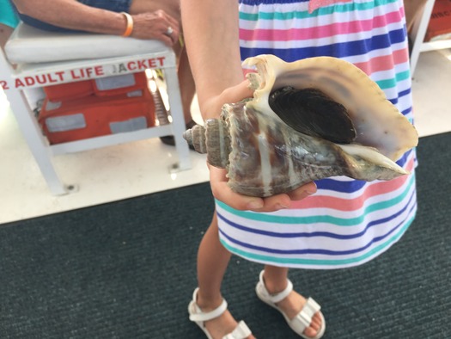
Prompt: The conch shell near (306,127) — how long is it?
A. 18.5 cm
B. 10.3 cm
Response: A

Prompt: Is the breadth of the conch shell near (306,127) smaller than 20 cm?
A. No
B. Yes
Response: B

